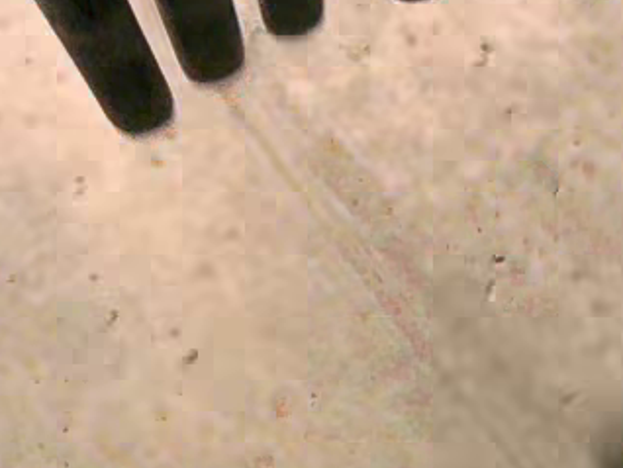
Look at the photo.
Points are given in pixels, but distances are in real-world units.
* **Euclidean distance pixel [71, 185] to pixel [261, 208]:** 133 mm
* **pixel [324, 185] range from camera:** 565 mm
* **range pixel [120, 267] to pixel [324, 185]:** 150 mm
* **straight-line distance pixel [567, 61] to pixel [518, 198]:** 135 mm
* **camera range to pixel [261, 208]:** 559 mm
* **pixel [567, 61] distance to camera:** 604 mm
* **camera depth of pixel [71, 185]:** 575 mm
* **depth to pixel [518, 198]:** 552 mm
